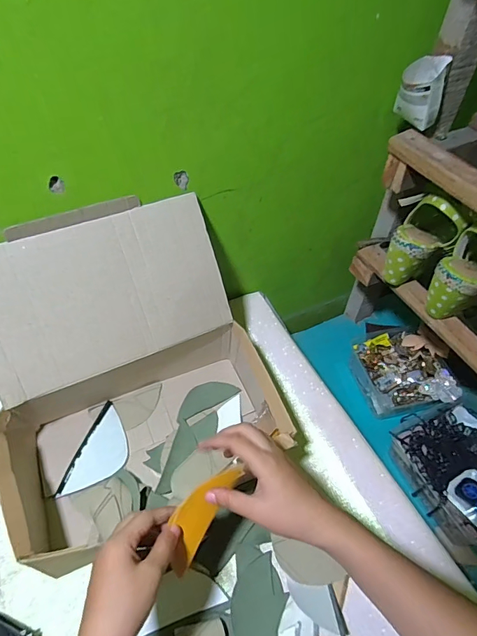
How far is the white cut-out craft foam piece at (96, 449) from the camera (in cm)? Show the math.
Edge pixels: (111, 402), (56, 495)
True size ≈ 15.2 cm
Size in the image = √((111 − 56)² + (495 − 402)²) = 108 px
Focal length ≈ 400 px
Distance = focal length × true size / size in the image = 400 × 15.2 / 108 = 56.3 cm
